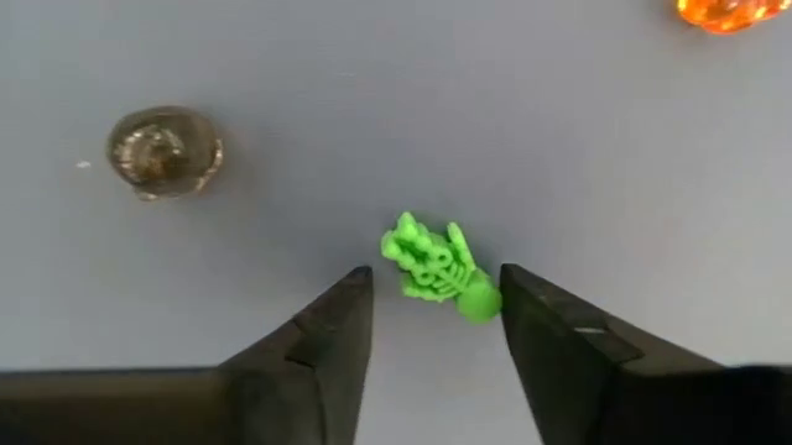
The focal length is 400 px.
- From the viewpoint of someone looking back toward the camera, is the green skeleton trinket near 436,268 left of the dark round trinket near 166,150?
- yes
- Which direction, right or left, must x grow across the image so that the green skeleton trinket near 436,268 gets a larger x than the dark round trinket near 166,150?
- right
